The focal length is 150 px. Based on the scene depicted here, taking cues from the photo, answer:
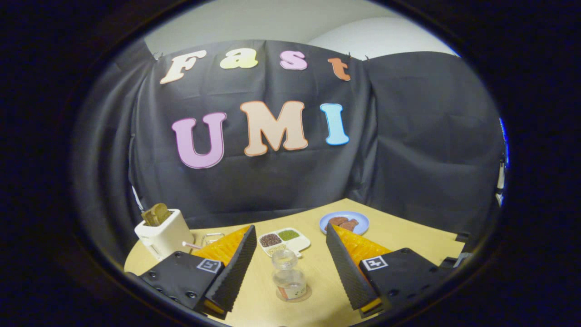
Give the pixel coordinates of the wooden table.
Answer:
(399, 235)

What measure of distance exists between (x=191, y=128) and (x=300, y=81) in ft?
2.41

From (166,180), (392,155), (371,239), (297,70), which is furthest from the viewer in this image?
(392,155)

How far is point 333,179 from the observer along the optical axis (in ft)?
2.99

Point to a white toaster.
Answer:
(164,233)

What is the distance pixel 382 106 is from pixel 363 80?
0.35 meters

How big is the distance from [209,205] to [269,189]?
0.33 meters

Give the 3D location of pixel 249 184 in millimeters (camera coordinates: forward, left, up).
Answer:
(713, 222, -87)

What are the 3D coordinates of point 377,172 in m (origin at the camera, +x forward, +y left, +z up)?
(1.064, -0.669, -0.032)

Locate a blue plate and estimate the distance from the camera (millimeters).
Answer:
(359,216), 583 millimeters

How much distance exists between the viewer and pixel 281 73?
2.491ft

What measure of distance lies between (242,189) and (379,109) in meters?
1.21

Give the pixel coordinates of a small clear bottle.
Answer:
(288, 276)

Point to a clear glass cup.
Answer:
[212, 236]

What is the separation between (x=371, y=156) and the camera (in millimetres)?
1068

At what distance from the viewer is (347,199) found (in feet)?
2.75

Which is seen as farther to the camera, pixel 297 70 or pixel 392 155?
pixel 392 155

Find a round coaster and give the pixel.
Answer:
[307, 294]

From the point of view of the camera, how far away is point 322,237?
489 mm

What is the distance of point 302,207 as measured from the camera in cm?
83.8

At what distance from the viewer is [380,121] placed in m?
1.00

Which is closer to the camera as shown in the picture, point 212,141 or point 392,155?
point 212,141

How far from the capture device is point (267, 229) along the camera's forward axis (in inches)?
21.87
